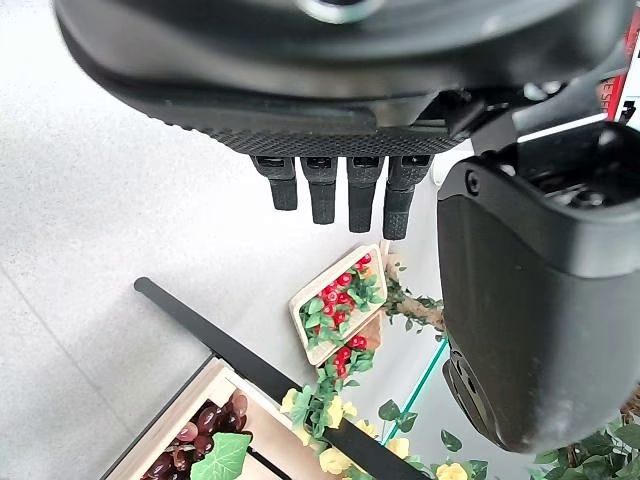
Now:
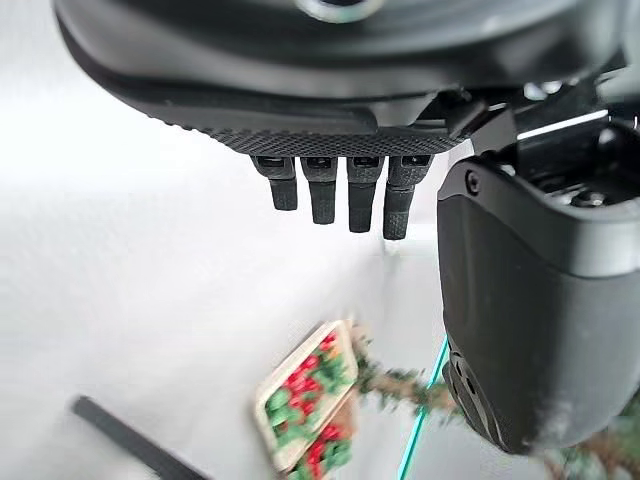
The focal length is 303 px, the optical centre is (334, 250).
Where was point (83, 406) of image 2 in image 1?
[146, 285]
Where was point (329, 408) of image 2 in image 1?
[358, 321]
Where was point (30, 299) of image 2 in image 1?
[94, 185]
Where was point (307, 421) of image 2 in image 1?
[337, 329]
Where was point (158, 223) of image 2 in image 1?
hidden
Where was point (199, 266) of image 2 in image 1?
[244, 172]
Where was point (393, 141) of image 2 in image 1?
on the gripper
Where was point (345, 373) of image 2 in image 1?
[376, 293]
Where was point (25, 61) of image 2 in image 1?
out of view
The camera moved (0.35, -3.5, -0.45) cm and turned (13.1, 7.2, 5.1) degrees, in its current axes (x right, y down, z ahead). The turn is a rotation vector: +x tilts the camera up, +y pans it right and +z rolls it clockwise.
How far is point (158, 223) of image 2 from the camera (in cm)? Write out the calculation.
In image 1: hidden, so can't triangulate
Depth ~ 65.1 cm
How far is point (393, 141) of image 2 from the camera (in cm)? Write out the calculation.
In image 1: it moves with the camera, so can't triangulate
Depth ~ 8.2 cm
